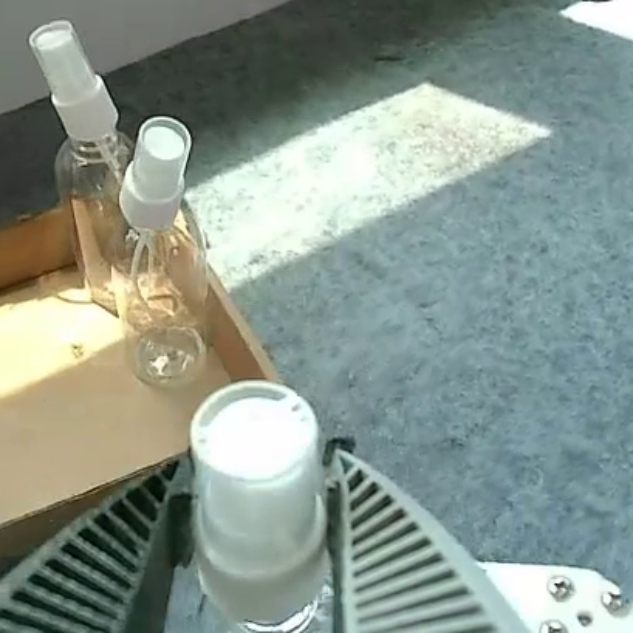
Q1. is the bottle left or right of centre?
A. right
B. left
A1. B

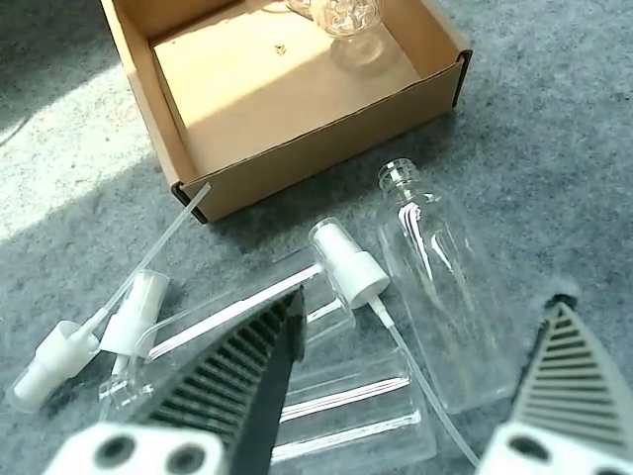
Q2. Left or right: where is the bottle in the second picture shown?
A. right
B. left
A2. A

